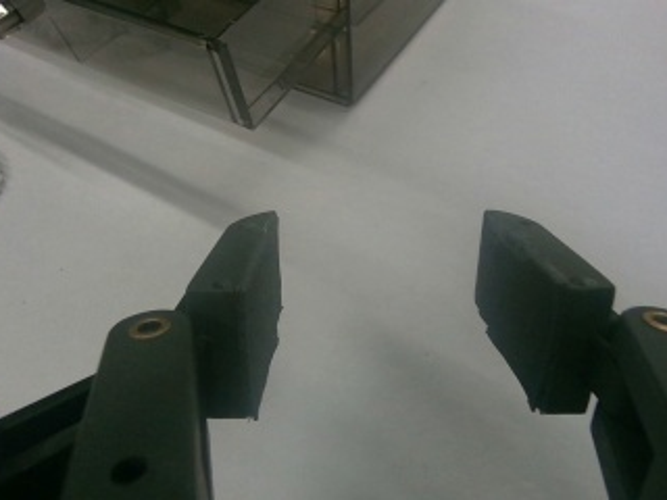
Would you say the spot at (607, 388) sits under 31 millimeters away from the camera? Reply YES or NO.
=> NO
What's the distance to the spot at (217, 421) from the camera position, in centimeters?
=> Maybe 12.9 centimeters.
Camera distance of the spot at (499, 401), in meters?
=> Close to 0.127 meters.
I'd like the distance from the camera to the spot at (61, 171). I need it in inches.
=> Maybe 7.3 inches.
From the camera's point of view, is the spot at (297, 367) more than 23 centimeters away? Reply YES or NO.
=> NO
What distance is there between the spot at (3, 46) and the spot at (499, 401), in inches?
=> Roughly 11.2 inches in a straight line.
